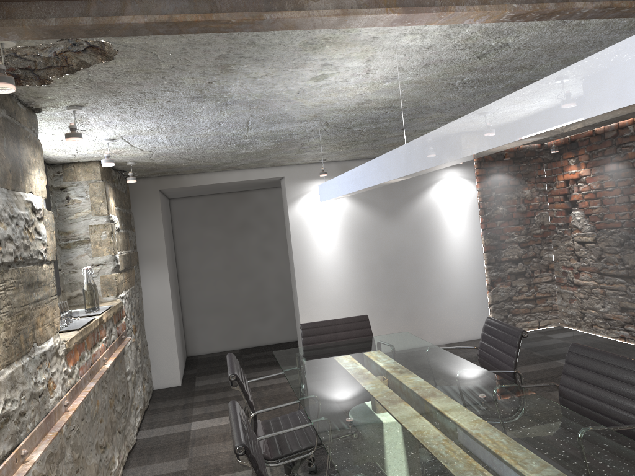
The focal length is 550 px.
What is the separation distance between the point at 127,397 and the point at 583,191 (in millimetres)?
3915

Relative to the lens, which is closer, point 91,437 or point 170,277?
point 91,437

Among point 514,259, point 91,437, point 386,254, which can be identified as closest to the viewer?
point 91,437

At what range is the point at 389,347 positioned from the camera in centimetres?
329

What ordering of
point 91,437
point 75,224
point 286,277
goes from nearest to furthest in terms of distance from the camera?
point 91,437 < point 75,224 < point 286,277

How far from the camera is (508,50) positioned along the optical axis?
7.86 feet

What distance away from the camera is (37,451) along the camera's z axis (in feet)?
6.39

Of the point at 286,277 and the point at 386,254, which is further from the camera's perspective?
the point at 286,277

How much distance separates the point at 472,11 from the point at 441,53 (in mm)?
720

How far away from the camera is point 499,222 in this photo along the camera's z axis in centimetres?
584

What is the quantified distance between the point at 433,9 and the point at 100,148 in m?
2.75

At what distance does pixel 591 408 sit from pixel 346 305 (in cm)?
379

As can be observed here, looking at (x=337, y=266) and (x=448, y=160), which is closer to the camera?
(x=448, y=160)

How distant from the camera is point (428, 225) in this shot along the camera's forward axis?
6.14 m

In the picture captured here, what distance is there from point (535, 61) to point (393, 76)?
685mm

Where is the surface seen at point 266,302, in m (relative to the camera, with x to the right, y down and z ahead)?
(-0.66, 0.84, 7.16)

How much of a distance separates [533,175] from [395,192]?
1.49 meters

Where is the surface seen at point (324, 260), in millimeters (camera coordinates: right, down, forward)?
(77, 237, 5909)

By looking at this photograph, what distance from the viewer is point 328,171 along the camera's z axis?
19.4 feet

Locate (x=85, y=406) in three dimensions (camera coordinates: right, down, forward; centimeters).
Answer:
(-119, 87, 284)

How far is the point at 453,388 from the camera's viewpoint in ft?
7.86

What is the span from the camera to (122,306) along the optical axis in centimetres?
418

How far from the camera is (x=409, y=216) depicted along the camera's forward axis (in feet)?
20.0
